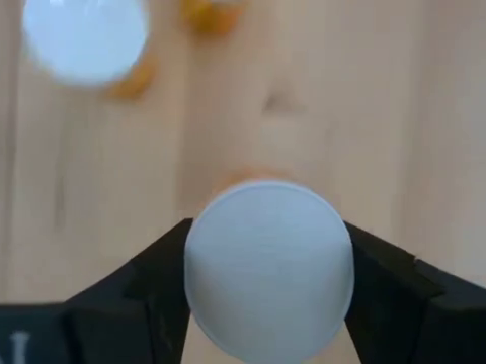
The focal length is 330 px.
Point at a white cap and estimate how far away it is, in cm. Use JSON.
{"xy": [269, 254], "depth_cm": 8.5}
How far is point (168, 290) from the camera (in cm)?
8.0
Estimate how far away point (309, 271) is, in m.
0.085
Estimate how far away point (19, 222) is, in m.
0.187
